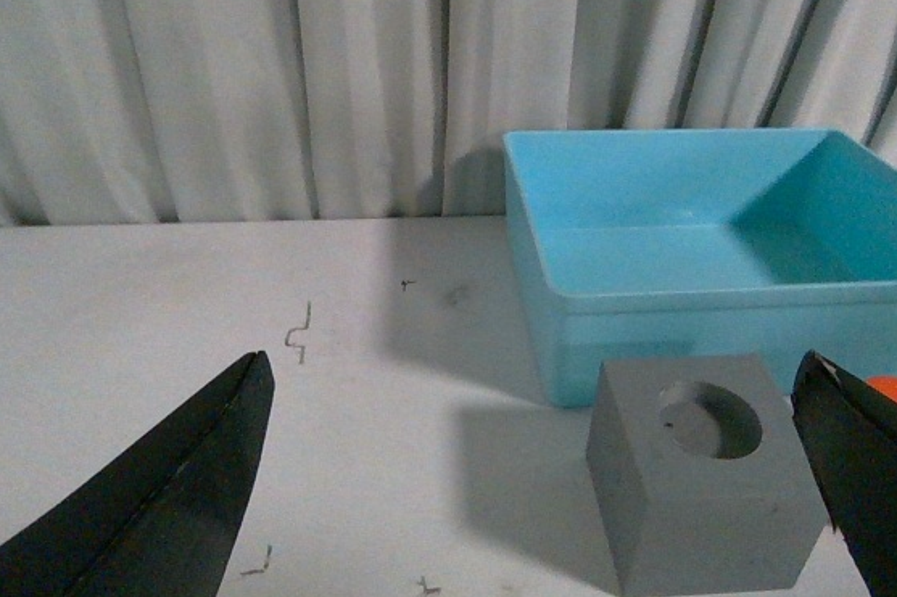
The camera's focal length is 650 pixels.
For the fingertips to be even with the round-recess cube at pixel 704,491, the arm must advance 10.8 centimeters.
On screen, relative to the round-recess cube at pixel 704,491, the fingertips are higher.
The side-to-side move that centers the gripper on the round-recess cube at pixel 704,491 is 9.9 centimeters right.
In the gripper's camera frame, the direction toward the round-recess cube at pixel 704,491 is down.
